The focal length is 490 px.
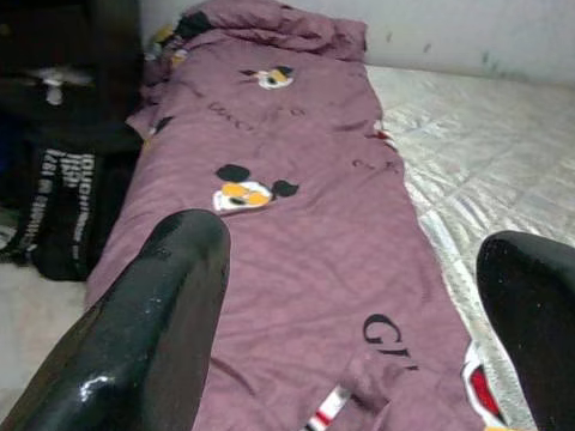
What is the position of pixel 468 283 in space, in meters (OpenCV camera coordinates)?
(0.245, 0.092, 0.639)

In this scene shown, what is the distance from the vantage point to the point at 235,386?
459 mm

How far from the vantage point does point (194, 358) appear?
8.1cm

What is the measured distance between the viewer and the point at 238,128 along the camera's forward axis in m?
0.901

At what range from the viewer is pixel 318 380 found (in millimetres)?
467

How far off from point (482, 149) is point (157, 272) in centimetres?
103.1

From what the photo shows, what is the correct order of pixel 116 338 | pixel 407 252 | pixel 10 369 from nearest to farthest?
pixel 116 338 < pixel 407 252 < pixel 10 369

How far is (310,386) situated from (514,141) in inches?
32.99

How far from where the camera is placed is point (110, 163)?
1058mm

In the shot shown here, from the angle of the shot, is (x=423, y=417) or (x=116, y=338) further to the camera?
(x=423, y=417)

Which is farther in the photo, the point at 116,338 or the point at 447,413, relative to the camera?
the point at 447,413

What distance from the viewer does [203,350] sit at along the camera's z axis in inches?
3.44

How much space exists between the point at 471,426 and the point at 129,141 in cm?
89.4

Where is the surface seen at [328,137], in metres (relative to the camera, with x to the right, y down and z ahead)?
(0.078, -0.148, 0.910)

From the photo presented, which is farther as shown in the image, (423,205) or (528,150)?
(528,150)

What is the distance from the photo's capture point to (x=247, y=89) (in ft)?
3.425

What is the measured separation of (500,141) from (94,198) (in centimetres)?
89.1

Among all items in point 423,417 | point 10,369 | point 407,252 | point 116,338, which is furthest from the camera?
point 10,369

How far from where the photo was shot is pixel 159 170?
0.787m

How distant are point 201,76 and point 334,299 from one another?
0.691 m

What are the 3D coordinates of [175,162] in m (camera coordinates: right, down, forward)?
(-0.181, -0.087, 0.805)

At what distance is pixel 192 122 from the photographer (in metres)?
0.899

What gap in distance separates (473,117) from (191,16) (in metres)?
0.753
